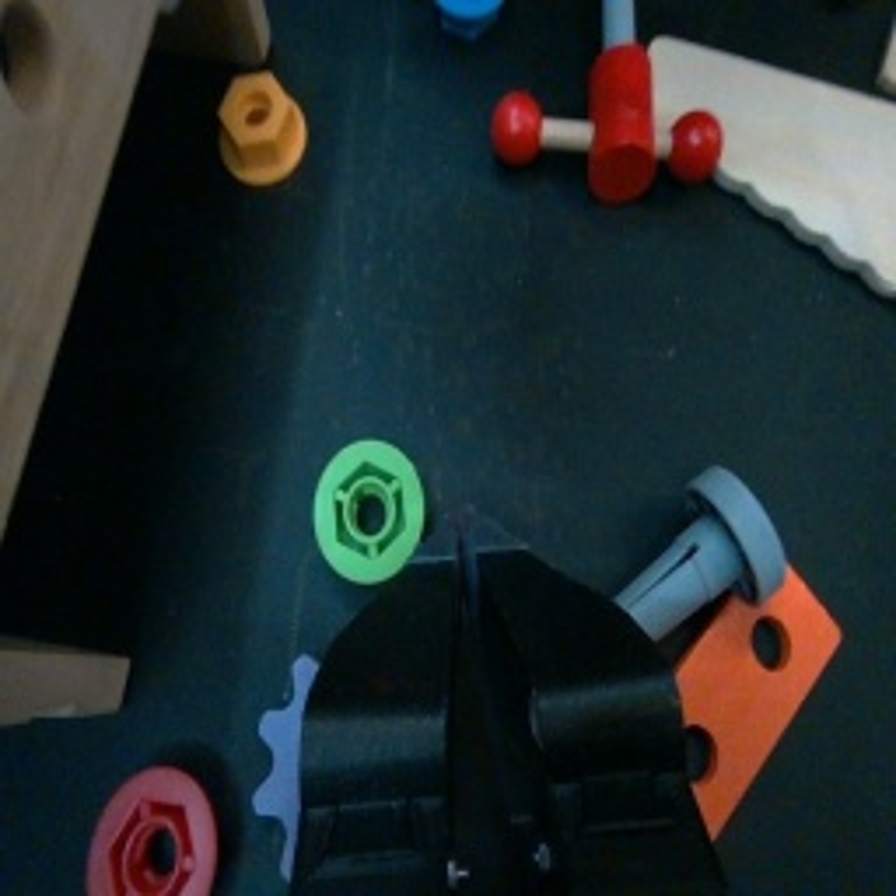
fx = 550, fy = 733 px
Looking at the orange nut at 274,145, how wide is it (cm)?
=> approx. 3.1cm
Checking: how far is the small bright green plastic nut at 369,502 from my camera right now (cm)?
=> approx. 18.4cm
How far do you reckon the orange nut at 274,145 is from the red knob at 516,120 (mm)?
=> approx. 92mm
